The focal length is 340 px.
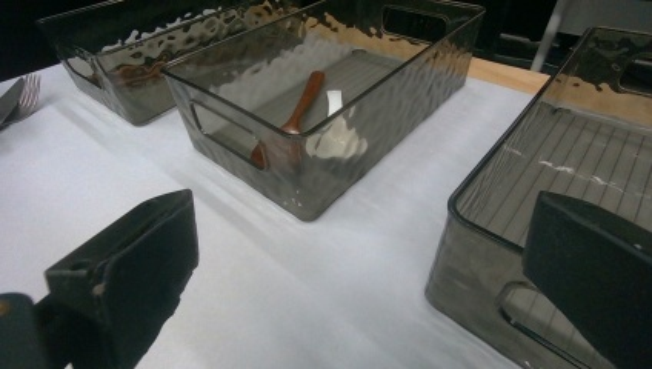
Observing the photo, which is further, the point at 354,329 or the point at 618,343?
the point at 354,329

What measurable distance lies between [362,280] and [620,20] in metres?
1.585

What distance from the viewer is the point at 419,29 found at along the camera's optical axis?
0.368m

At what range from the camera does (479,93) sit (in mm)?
348

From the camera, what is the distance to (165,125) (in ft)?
1.099

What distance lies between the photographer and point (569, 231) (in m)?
0.071

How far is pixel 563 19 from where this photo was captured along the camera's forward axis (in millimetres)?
1300

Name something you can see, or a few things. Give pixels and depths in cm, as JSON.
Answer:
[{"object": "brown wooden spoon", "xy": [303, 100], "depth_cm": 32.9}]

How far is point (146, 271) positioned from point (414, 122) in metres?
0.270

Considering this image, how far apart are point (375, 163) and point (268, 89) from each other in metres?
0.149

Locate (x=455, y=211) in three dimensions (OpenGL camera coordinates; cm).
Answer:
(5.4, -1.1, -13.7)

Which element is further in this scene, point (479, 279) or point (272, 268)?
point (272, 268)

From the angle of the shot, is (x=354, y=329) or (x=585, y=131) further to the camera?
(x=585, y=131)

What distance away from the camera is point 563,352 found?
5.39 inches

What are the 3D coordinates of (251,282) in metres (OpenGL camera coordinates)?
(-0.045, -0.060, -0.205)

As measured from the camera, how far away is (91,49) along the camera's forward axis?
1.310 ft

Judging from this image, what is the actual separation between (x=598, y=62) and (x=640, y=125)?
66mm

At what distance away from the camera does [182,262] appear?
0.076 metres
